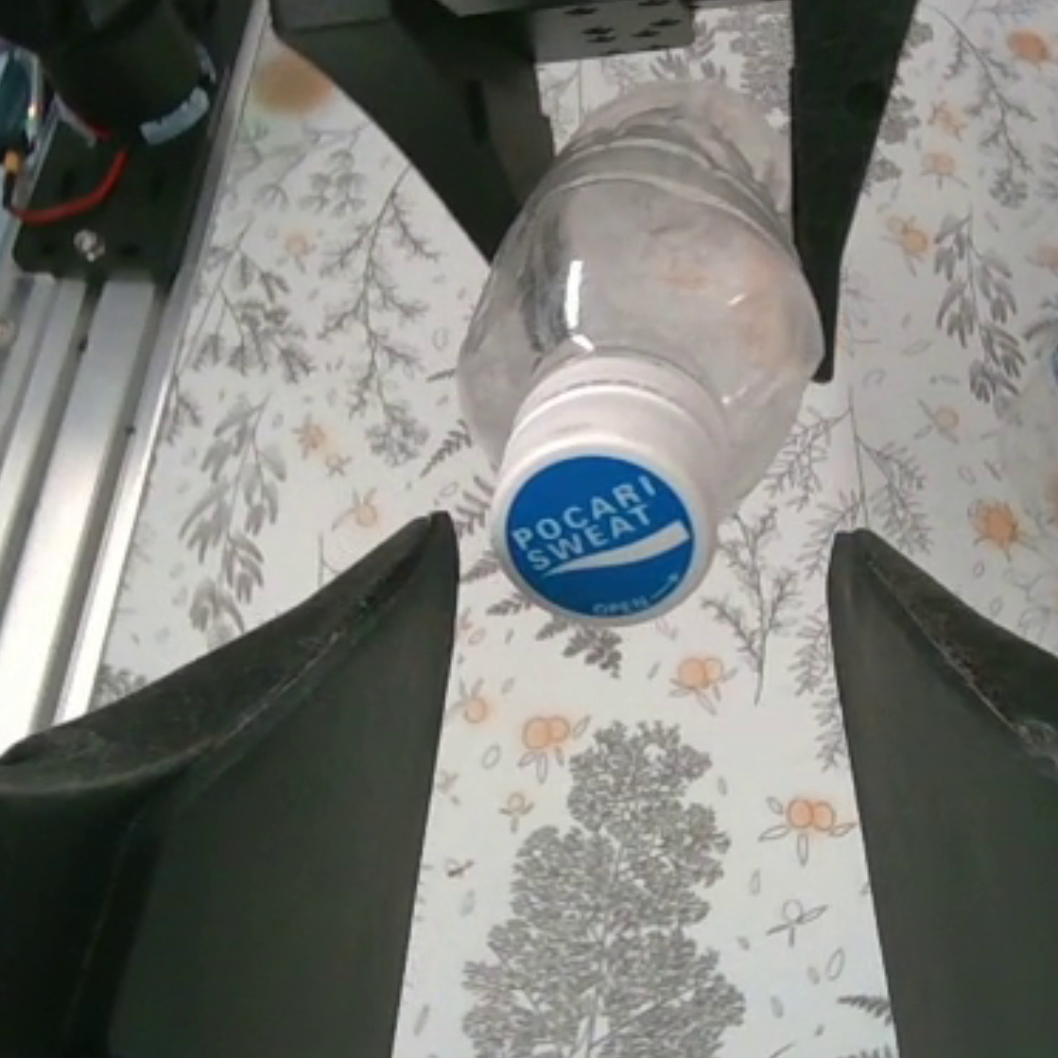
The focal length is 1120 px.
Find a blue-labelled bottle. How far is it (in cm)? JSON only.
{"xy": [639, 355], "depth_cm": 15.6}
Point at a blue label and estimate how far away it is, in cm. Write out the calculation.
Pixel: (597, 526)
Edge pixels: (516, 494), (681, 577)
Apparent size = √((681 - 516)² + (577 - 494)²) = 185 px
Actual size ≈ 2.4 cm
Depth = focal length · actual size / apparent size = 1120 · 2.4 / 185 = 14.5 cm
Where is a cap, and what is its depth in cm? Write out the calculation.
Pixel: (614, 455)
Edge pixels: (593, 618), (623, 356)
Apparent size = √((623 - 593)² + (618 - 356)²) = 264 px
Actual size ≈ 3.5 cm
Depth = focal length · actual size / apparent size = 1120 · 3.5 / 264 = 14.8 cm
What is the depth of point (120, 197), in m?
0.491
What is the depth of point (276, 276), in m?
0.487
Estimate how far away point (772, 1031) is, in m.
0.356
